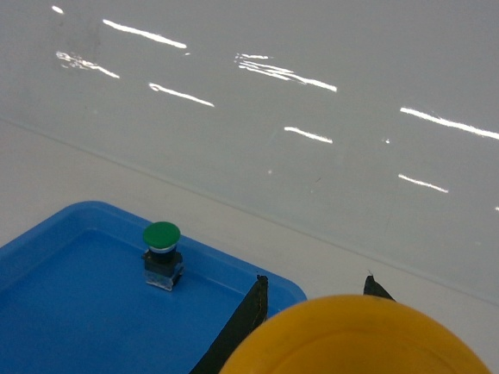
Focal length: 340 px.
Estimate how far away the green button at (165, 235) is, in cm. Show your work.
True size ≈ 3.6 cm
Endpoints: (143, 235), (179, 235)
Size in the image = 179 - 143 = 36 px
Distance = focal length · true size / size in the image = 340 · 3.6 / 36 = 34.0 cm
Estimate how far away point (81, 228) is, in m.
0.434
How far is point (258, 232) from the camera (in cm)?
50.5
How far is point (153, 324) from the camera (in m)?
0.356
